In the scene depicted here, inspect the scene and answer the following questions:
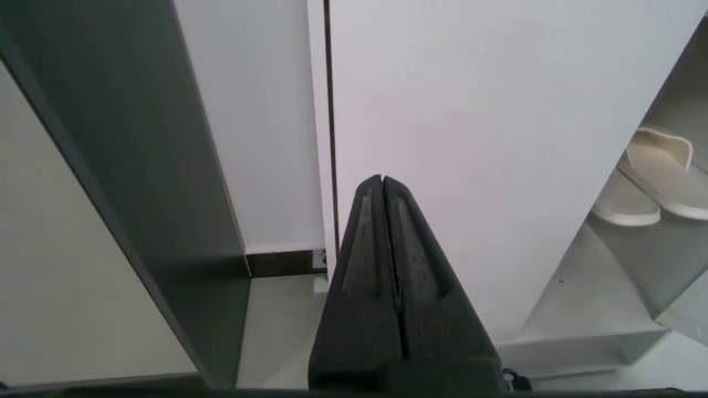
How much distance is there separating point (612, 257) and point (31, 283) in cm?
78.1

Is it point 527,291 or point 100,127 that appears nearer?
point 100,127

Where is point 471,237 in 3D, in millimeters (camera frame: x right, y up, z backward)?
(112, -32, -346)

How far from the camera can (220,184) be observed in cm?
58.2

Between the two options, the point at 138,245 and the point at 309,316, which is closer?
the point at 138,245

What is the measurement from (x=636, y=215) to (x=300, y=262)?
21.71 inches

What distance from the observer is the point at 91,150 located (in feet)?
0.88

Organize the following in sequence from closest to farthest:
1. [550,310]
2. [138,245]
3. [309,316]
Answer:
[138,245] → [550,310] → [309,316]

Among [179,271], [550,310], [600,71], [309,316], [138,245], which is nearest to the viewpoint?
[600,71]

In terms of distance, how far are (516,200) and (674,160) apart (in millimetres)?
279

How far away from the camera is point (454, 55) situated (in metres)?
0.23

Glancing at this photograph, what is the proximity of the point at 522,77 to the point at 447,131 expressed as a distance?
2.29 inches

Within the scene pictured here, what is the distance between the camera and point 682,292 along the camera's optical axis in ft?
1.59

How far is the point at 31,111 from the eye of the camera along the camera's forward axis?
22.6 cm

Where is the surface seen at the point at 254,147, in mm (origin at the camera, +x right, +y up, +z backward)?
(-152, 86, -564)

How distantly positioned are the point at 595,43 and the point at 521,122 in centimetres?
6.3

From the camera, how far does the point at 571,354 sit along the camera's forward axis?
556 mm

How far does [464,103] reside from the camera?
9.78 inches

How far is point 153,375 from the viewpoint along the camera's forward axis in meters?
0.48

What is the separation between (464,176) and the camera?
292 mm

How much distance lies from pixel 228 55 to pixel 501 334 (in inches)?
20.37

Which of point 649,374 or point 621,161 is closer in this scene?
point 621,161

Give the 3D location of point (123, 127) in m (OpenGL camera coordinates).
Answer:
(-0.197, 0.065, -0.311)
